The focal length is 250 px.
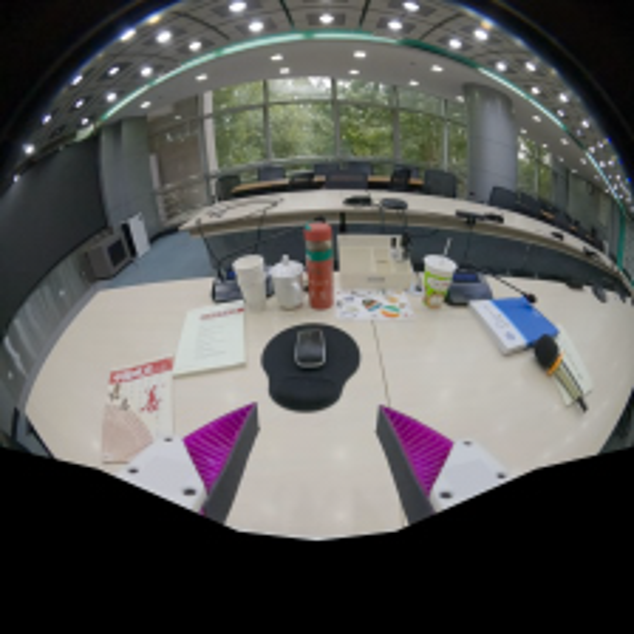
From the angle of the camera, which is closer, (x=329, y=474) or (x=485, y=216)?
(x=329, y=474)

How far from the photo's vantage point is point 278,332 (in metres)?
0.601

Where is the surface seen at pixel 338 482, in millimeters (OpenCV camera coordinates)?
(31, 251, 312)

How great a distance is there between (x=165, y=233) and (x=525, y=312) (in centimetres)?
560.9

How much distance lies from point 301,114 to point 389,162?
215.3 centimetres

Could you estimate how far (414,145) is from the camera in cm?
420.5

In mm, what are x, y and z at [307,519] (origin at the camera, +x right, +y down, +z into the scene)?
(-15, 291, 262)

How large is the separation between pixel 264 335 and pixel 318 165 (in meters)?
4.579

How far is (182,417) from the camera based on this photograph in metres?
0.404

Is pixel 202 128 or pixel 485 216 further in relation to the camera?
pixel 202 128

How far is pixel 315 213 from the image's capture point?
1.643 meters

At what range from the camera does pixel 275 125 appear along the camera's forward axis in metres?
3.932

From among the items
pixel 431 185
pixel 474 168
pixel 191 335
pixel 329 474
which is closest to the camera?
pixel 329 474

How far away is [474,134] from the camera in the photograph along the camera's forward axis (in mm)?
2584

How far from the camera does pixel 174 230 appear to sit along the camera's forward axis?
4.326 m

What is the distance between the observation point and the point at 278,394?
447 mm

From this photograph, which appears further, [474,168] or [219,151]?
[219,151]

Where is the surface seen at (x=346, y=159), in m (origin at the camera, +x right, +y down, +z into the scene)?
(0.621, -3.313, 4.478)

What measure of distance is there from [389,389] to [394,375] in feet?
0.129

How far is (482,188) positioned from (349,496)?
4552 mm

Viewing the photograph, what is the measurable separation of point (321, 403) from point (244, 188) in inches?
145.41

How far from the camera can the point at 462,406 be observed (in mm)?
395

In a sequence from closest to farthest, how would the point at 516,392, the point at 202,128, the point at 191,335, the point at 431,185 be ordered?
1. the point at 516,392
2. the point at 191,335
3. the point at 431,185
4. the point at 202,128
